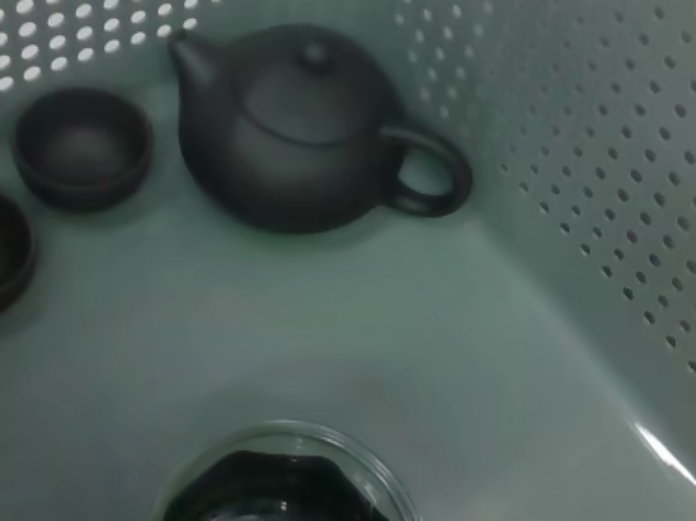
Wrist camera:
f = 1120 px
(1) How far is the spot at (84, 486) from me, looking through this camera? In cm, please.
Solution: About 34.2cm.
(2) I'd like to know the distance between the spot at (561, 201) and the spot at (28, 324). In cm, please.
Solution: About 18.2cm.
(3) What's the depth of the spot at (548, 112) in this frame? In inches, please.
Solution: About 14.6in.
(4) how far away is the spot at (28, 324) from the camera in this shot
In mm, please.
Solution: About 367mm.
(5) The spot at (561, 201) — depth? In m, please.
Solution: About 0.385m.
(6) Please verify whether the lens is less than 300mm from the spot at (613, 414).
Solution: No.
